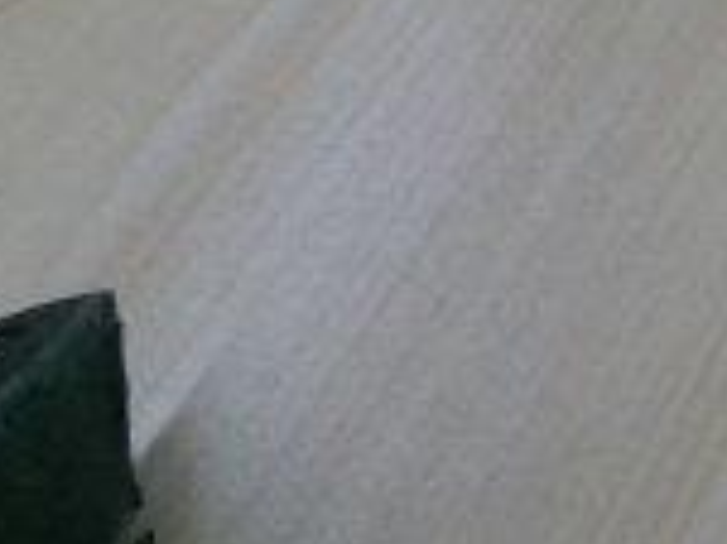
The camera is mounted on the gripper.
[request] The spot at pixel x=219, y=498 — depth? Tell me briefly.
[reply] Close to 0.104 m.
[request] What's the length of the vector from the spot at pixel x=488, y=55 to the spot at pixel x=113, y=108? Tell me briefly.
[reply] Close to 0.046 m.
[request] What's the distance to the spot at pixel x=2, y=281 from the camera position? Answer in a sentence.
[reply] I'd say 0.118 m.
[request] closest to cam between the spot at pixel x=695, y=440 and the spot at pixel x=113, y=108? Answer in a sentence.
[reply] The spot at pixel x=695, y=440 is nearer the lens.
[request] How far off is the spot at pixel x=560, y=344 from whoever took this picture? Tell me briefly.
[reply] About 0.110 m.
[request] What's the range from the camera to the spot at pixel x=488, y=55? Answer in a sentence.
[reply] That's 0.129 m.
